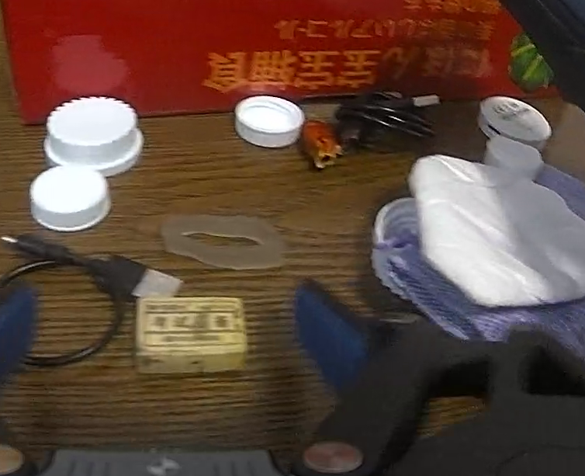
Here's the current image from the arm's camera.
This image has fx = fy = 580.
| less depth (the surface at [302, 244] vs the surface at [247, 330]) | the surface at [247, 330] |
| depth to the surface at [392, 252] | 18.6 cm |
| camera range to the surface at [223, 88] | 25.6 cm |
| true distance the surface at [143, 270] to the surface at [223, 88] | 10.7 cm |
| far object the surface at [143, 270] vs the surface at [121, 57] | the surface at [121, 57] |
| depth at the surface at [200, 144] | 24.8 cm |
